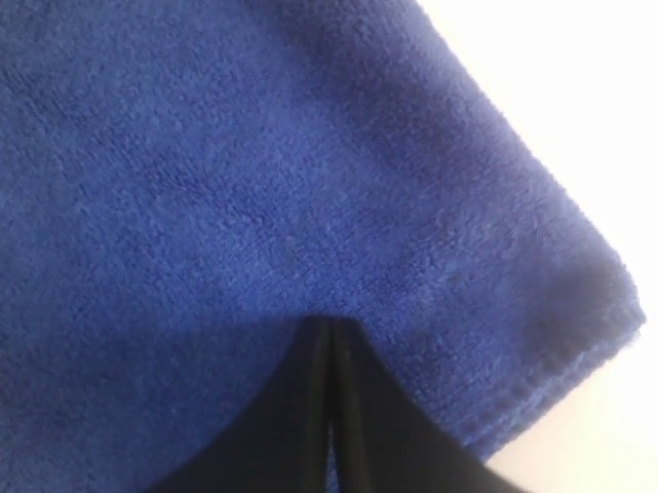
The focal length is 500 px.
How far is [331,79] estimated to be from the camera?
0.110 metres

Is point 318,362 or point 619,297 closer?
point 318,362

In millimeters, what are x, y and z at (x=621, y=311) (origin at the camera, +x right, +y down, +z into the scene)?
(68, 20, 119)

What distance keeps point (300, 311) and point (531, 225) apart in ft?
0.185

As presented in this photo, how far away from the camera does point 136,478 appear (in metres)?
0.111

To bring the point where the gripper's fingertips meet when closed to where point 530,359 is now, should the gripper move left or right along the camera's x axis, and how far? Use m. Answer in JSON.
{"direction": "right", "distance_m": 0.045}

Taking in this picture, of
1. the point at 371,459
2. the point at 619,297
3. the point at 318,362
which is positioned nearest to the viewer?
the point at 371,459

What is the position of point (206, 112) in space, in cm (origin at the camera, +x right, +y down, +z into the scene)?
(-2.6, -2.4, 10.8)

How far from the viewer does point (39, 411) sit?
107mm

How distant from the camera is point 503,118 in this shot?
118mm

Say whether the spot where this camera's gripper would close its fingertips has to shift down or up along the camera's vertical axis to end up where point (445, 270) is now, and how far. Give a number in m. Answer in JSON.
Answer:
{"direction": "up", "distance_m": 0.023}

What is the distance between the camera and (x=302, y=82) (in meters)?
0.109

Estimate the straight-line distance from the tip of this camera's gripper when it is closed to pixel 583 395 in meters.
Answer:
0.064

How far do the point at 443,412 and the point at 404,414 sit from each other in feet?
0.135

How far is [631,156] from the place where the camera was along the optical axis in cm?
12.8

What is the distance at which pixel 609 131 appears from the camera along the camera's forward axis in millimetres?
127

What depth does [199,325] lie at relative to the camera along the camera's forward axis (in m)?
0.110

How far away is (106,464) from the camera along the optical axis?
10.9 centimetres

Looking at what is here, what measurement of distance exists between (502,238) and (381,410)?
0.055 meters

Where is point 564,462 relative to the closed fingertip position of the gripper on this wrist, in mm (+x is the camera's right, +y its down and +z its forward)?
(58, 26, 8)

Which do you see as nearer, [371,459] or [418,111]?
[371,459]

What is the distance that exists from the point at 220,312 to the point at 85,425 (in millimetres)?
36

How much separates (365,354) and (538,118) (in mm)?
72

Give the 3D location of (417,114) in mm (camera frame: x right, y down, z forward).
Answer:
(20, -25, 112)

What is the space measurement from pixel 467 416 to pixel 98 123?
0.336 feet

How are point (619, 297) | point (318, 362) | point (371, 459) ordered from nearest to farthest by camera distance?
point (371, 459) → point (318, 362) → point (619, 297)
